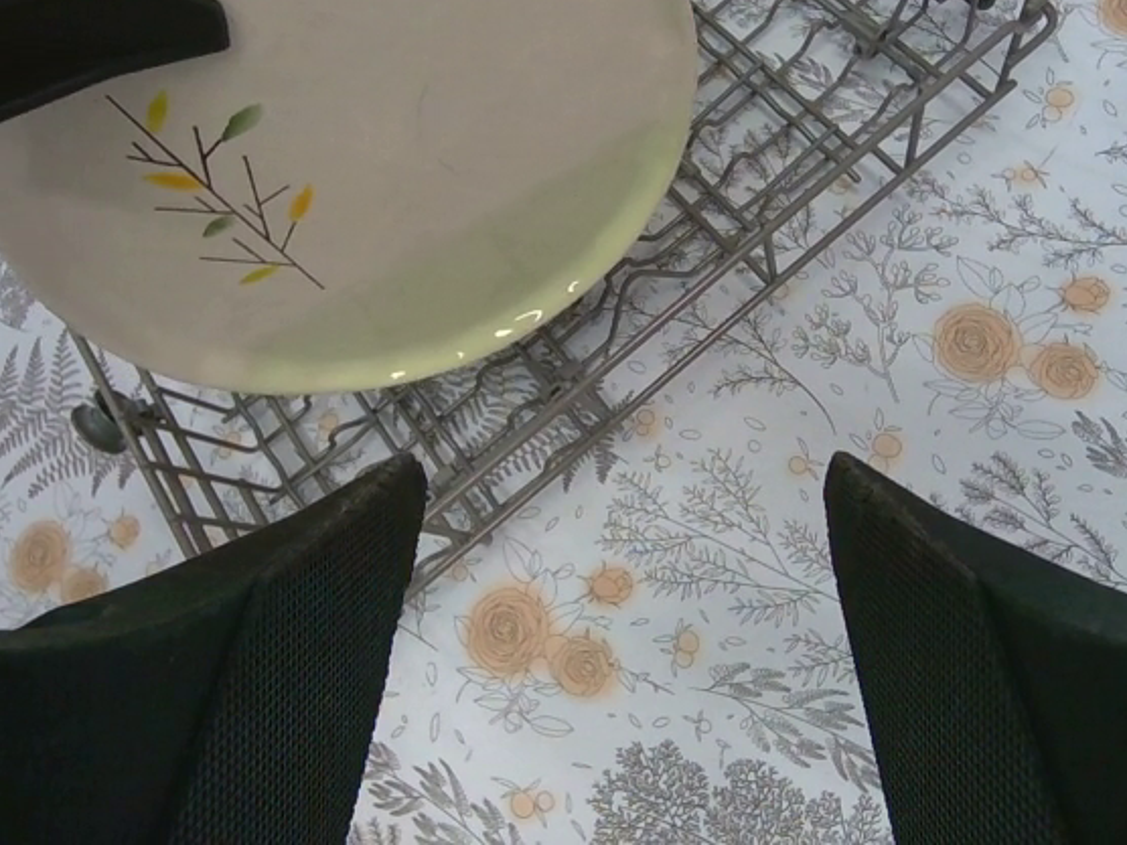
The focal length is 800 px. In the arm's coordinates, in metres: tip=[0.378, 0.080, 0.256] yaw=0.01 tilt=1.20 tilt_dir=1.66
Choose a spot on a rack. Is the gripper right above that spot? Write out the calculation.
Rack: at (852, 59)
Where the gripper would land: (732, 565)
Gap right in the picture ≈ 0.076 m
Gap up in the picture ≈ 0.254 m
Picture right, in the arm's axes = (cos(yaw), sin(yaw)) = (cos(0.01), sin(0.01)) = (1.000, 0.010)
Picture up, in the arm's axes = (-sin(yaw), cos(yaw)) = (-0.010, 1.000)
Move = gap right × picture right + gap up × picture up = 0.076 × (1.000, 0.010) + 0.254 × (-0.010, 1.000) = (0.073, 0.255) m
Target = tip + move = (0.378, 0.080) + (0.073, 0.255) = (0.451, 0.335) m
Distance to move = √(0.073² + 0.255²) = 0.265 m
Lined up (within 0.02 m)? 0.265 ≥ 0.02, so no
